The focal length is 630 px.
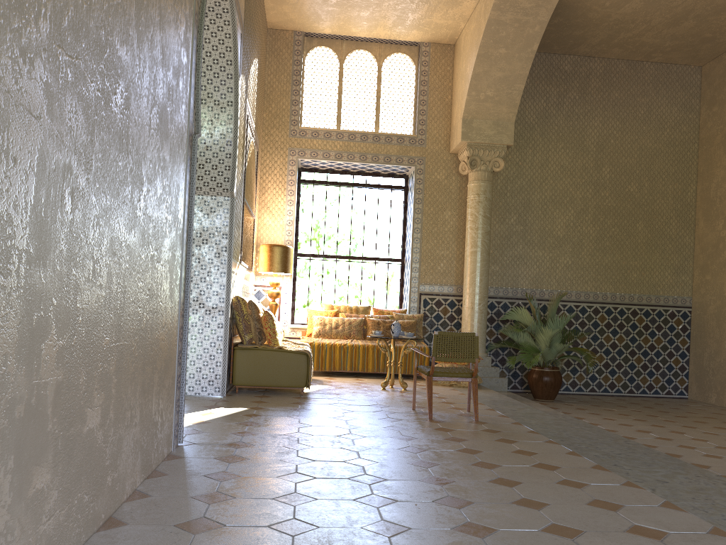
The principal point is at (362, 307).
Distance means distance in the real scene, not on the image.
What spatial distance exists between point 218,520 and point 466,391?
8.43 meters

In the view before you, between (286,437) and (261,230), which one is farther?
(261,230)

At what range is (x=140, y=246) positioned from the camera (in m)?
4.52

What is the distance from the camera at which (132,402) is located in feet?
14.8

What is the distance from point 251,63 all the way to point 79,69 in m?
8.93

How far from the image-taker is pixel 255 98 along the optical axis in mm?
12632

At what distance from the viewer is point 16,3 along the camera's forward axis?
2.50 m

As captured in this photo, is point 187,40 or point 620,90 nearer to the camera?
point 187,40

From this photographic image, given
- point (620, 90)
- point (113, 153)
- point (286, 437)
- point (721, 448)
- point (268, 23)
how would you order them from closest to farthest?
point (113, 153) < point (286, 437) < point (721, 448) < point (268, 23) < point (620, 90)

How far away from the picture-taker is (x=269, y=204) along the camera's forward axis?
14764 millimetres

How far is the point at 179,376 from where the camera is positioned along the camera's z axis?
6.13 m

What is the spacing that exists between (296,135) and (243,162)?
13.7ft

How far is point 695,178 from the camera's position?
620 inches

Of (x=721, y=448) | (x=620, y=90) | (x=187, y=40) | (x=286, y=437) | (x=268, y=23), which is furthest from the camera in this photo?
(x=620, y=90)

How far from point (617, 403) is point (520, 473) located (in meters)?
9.51

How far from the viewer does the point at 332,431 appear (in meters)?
7.38

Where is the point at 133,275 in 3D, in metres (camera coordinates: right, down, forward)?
(-1.60, -0.22, 4.37)

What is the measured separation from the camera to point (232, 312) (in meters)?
10.4

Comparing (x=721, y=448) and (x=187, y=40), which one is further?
(x=721, y=448)

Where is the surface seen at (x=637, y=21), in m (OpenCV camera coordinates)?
(5.94, -6.19, 13.60)

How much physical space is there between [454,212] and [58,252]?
12.9m

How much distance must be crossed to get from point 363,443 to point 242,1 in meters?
7.15

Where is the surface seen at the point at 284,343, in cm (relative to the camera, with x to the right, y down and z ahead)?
(-141, 65, 1126)
